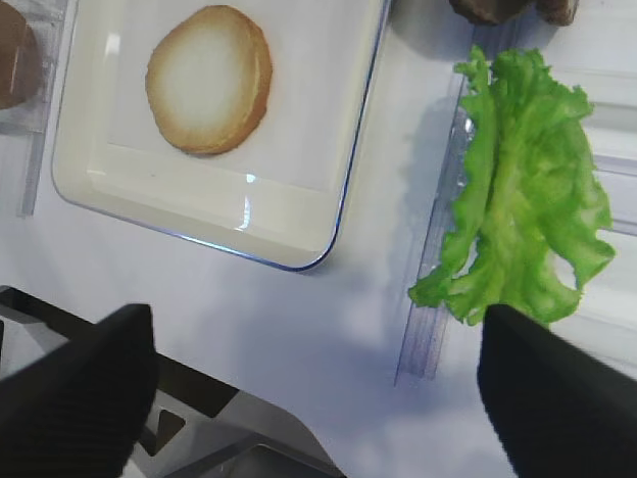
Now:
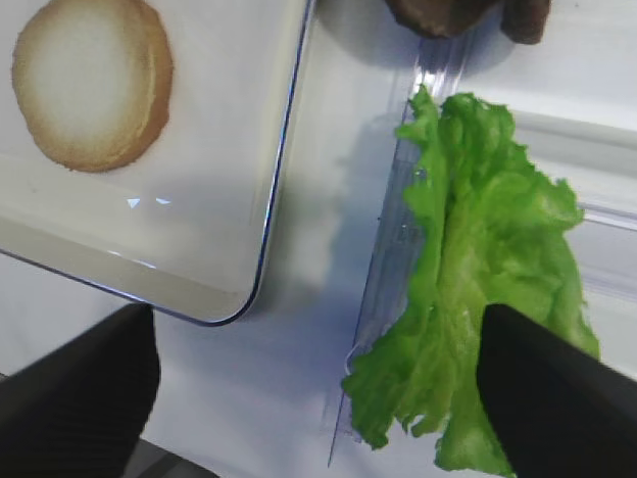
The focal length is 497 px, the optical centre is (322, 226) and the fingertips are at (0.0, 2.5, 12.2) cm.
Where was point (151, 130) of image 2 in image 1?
[253, 119]
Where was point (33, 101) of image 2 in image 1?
[161, 100]
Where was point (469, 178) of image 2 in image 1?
[512, 114]
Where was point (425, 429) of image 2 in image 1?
[478, 318]
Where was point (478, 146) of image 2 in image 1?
[518, 86]
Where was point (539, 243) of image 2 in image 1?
[562, 136]
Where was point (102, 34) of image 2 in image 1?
[219, 46]
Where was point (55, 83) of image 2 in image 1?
[180, 85]
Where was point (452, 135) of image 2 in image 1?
[500, 92]
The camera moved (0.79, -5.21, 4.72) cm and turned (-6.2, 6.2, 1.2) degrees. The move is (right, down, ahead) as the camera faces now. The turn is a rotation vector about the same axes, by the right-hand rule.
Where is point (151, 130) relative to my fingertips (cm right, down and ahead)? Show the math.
Same point in image 1: (253, 119)
Lens distortion: small
With the camera's turn undone = (253, 119) rotated by (6.2, -6.2, -1.2) degrees = (191, 60)
Disparity in y = 60 - 130 = -70 px
Pixels from centre = 60 - 226 = -166 px
Depth = (focal length * move down - pixels from centre * move ahead) / disparity = (497 * (-5.21) - (-166) * 4.72) / (-70) = (-2589.37 - (-783.52)) / (-70) = -1805.85 / (-70) = 25.8 cm
Right of the camera = (x - centre x) * depth / focal length = (151 - 322) * 25.8 / 497 = -8.9 cm
Down from the camera = (y - centre y) * depth / focal length = (130 - 226) * 25.8 / 497 = -5.0 cm
From the fingertips = (right, down, depth) - fingertips = (-8.9, -5.0, 25.8) - (0.0, 2.5, 12.2) = (-8.9, -7.5, 13.6) cm
Between the fingers? no
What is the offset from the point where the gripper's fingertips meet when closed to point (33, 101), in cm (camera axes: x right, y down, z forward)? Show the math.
Same point in image 1: (161, 100)
Lens distortion: small
With the camera's turn undone = (161, 100) rotated by (6.2, -6.2, -1.2) degrees = (89, 38)
Disparity in y = 38 - 101 = -63 px
Pixels from centre = 38 - 226 = -188 px
Depth = (focal length * move down - pixels from centre * move ahead) / disparity = (497 * (-5.21) - (-188) * 4.72) / (-63) = (-2589.37 - (-887.36)) / (-63) = -1702.01 / (-63) = 27.0 cm
Right of the camera ~ -15.5 cm
Down from the camera ~ -6.7 cm
From the fingertips = (right, down, depth) - fingertips = (-15.5, -6.7, 27.0) - (0.0, 2.5, 12.2) = (-15.5, -9.2, 14.8) cm
Between the fingers? no
